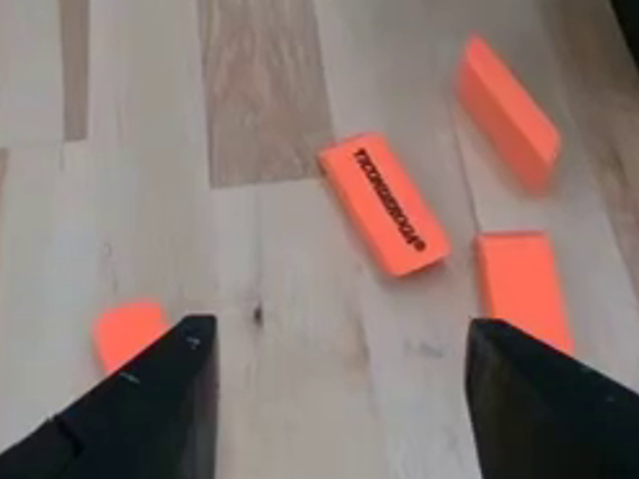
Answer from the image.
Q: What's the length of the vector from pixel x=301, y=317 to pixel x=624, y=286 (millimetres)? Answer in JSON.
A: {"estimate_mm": 105}
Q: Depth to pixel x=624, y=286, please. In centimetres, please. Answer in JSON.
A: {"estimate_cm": 27.9}
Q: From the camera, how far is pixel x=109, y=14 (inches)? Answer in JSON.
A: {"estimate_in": 12.9}
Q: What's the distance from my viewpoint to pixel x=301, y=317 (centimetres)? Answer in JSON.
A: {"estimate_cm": 27.1}
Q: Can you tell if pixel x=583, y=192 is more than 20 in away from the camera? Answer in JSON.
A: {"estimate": false}
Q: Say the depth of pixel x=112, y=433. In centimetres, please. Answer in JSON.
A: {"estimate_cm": 7.3}
